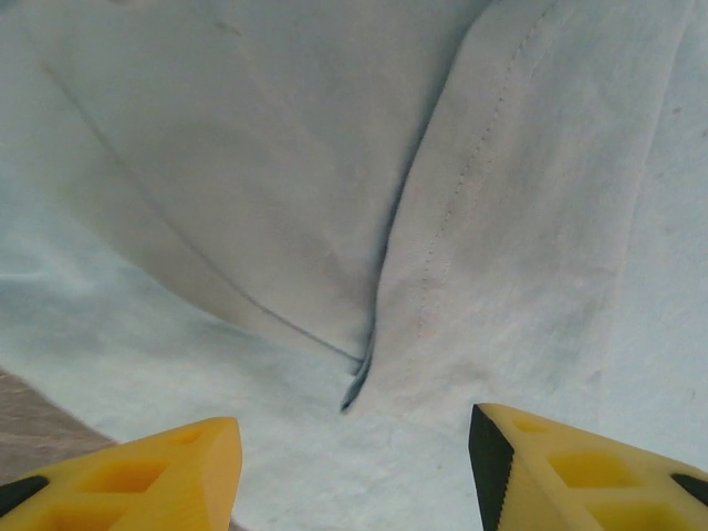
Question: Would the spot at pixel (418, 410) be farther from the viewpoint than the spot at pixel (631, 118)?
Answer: Yes.

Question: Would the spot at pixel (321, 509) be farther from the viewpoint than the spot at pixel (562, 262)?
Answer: Yes.

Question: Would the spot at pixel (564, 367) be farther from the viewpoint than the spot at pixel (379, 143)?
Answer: Yes.

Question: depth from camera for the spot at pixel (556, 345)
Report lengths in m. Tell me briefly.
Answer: The spot at pixel (556, 345) has a depth from the camera of 0.148 m.

